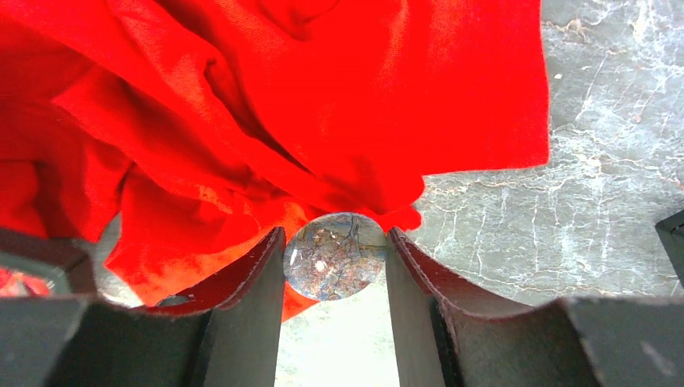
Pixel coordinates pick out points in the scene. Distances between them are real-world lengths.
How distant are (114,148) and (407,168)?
13.9cm

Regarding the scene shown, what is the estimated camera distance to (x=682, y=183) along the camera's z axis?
174 mm

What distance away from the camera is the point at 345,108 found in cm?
13.2

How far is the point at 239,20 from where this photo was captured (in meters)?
0.12

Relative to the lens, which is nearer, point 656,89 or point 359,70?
point 359,70

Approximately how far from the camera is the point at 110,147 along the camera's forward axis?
16.6 centimetres

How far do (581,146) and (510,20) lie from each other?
0.07 m

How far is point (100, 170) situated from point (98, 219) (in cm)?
2.7

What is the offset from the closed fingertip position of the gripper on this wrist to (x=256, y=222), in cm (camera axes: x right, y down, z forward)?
(-3.6, -0.4, 1.0)

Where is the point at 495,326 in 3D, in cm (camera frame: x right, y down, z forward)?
(2.0, 1.7, 4.4)

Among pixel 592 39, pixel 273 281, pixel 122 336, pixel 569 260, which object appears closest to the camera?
pixel 122 336

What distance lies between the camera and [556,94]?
0.17m

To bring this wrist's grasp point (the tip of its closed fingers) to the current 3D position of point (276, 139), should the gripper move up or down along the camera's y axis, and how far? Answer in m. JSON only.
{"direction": "up", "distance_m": 0.038}

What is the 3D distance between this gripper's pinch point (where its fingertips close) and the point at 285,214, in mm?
36

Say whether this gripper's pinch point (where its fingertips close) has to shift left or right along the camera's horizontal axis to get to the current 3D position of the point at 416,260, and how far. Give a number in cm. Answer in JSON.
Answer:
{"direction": "right", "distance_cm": 2.4}

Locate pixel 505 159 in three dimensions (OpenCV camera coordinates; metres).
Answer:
(0.080, -0.017, 0.168)

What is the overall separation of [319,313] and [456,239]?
0.09m

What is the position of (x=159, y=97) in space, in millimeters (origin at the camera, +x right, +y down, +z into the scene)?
(-73, -39, 140)

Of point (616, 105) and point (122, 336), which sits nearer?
point (122, 336)

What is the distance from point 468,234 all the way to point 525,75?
0.08m

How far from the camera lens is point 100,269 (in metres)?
0.20

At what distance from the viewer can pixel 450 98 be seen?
0.16 meters

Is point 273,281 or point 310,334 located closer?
point 273,281

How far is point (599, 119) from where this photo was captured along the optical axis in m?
0.17

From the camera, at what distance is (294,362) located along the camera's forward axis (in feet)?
0.68

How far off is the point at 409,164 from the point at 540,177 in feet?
0.27

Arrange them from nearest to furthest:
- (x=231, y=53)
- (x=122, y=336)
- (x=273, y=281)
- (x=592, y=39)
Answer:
(x=122, y=336)
(x=273, y=281)
(x=231, y=53)
(x=592, y=39)
